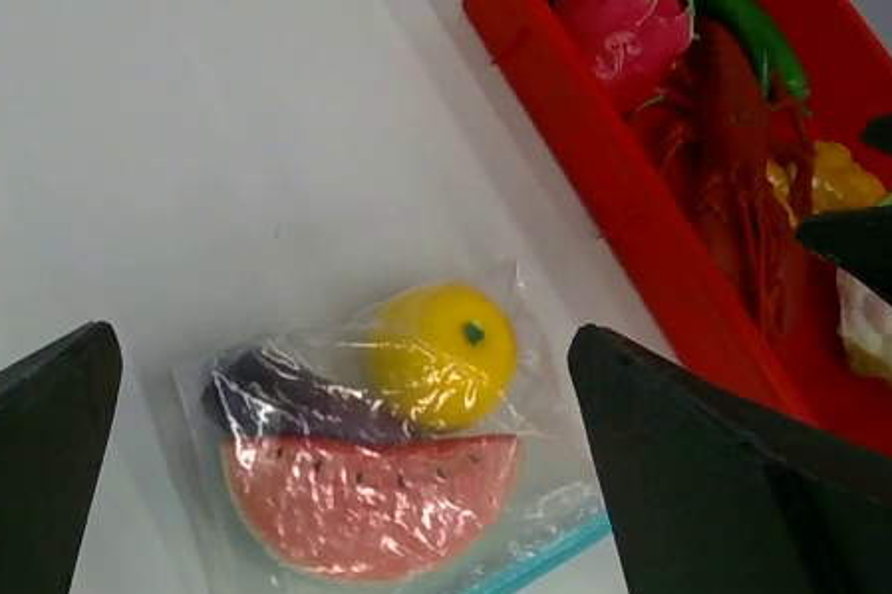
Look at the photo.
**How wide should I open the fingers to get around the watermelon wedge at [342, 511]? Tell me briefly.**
Maybe 6.1 cm.

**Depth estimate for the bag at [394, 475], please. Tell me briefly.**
Depth: 37.1 cm.

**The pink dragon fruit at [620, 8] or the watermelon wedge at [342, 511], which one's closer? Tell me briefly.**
The closer one is the watermelon wedge.

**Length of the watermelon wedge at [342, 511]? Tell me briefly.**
around 12.9 cm

